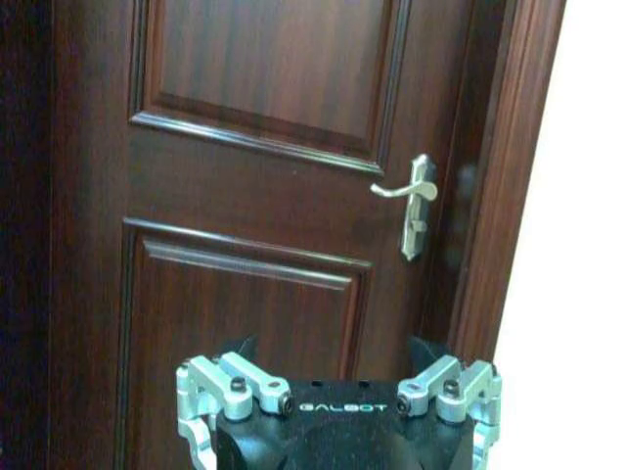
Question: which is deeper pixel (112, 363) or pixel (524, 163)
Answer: pixel (112, 363)

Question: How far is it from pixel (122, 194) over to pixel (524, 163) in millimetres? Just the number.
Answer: 670

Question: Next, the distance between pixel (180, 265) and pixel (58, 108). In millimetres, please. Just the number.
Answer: 276

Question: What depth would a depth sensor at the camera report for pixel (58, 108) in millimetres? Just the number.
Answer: 530

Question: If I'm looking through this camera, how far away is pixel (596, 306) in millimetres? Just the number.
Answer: 563

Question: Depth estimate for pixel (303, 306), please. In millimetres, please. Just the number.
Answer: 620

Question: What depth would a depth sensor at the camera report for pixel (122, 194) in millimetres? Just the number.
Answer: 562

